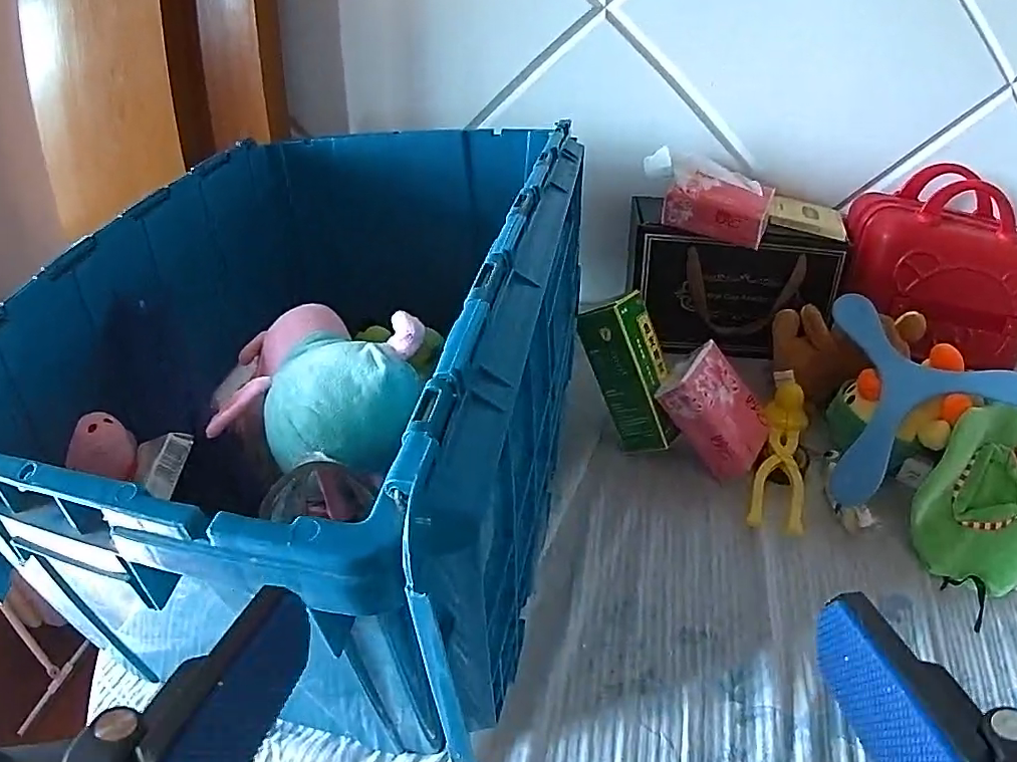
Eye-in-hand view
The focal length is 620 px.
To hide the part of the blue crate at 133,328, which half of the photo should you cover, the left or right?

Left

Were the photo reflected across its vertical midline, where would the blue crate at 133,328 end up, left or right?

Right

